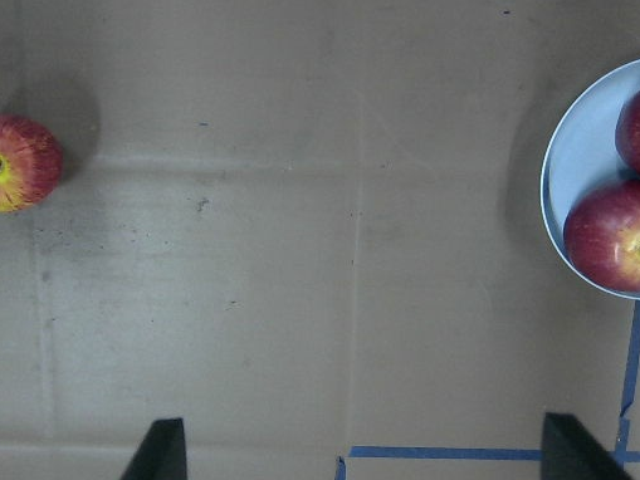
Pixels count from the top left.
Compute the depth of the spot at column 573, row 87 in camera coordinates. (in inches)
17.1 inches or so.
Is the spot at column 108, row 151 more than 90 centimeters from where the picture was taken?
no
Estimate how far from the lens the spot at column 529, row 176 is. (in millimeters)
449 millimeters.
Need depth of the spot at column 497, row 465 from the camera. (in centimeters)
Around 50.3 centimeters.
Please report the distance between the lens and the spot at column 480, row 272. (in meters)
I'd say 0.466 meters.
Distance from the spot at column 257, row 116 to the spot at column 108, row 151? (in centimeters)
Best guess: 11.8 centimeters.
